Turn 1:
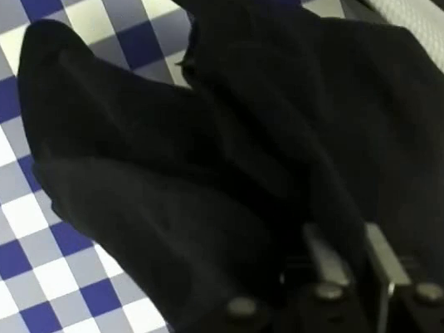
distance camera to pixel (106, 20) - 26.5 inches
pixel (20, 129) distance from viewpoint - 27.4 inches
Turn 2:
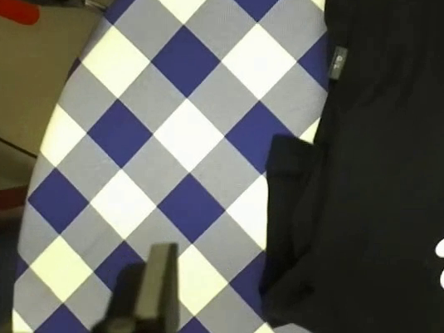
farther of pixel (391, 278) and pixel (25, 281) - pixel (25, 281)
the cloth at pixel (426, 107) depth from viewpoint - 16.7 inches
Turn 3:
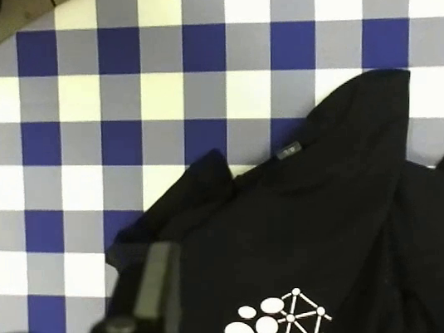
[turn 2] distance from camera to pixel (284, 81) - 18.9 inches
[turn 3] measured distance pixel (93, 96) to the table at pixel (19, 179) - 4.4 inches
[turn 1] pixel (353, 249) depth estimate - 6.2 inches
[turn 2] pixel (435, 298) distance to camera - 17.2 inches
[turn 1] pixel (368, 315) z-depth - 5.6 inches
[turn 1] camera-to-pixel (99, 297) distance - 29.7 inches
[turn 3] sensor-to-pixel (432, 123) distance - 21.5 inches
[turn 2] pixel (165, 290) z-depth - 5.1 inches
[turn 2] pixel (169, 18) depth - 19.5 inches
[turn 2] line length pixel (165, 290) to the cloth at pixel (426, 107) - 13.3 inches
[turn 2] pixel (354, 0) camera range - 17.6 inches
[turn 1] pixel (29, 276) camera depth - 29.2 inches
